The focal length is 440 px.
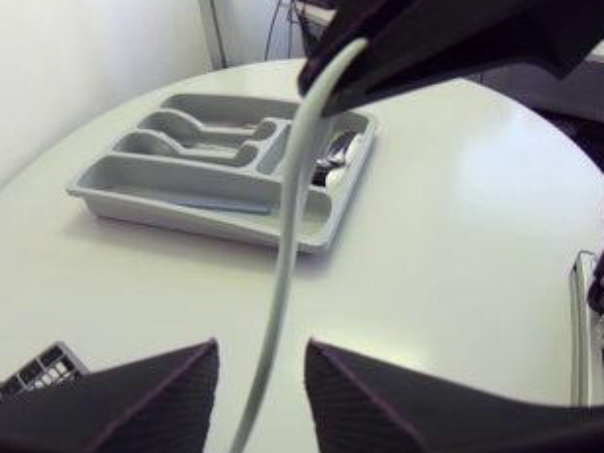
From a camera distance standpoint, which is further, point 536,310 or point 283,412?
point 536,310

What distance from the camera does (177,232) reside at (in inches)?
20.78

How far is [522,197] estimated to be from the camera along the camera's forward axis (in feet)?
1.696

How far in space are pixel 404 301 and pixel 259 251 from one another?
0.168 metres

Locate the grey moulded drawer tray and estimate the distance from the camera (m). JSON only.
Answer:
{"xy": [161, 212], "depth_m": 0.489}

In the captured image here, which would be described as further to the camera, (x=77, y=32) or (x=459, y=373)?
(x=77, y=32)

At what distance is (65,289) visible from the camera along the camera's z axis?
0.470 m

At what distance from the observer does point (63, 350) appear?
10.29 inches

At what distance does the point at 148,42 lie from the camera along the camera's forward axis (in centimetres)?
100.4

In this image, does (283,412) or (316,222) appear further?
(316,222)

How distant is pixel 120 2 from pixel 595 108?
2150 mm

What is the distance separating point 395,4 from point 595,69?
2.304 meters

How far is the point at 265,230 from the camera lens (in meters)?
0.455

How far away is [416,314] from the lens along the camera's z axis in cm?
40.6

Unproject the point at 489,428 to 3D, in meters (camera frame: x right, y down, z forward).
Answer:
(0.024, 0.025, 0.049)

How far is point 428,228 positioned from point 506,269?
0.337ft

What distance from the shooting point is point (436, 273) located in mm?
440

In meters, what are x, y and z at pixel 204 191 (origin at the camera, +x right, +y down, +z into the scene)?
(-0.124, -0.046, 0.561)
